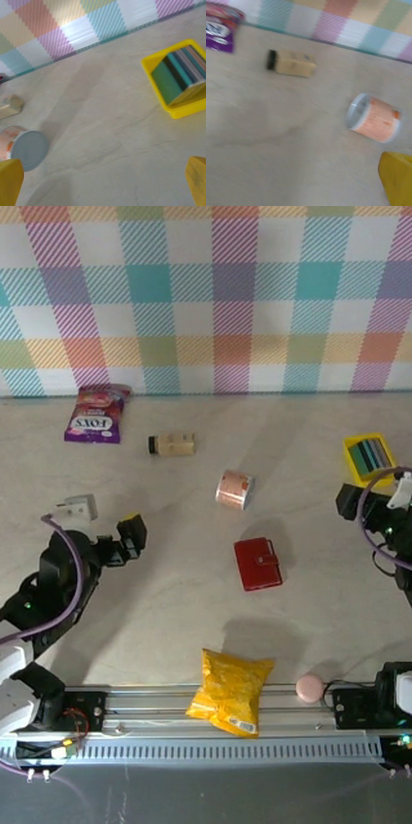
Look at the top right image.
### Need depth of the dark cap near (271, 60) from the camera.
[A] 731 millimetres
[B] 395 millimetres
[B]

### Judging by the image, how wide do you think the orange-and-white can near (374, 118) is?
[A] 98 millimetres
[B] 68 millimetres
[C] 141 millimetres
[A]

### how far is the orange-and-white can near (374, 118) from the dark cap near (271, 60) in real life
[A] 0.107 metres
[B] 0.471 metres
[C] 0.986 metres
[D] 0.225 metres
[D]

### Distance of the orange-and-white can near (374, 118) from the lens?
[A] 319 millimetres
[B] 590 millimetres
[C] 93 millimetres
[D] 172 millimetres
[A]

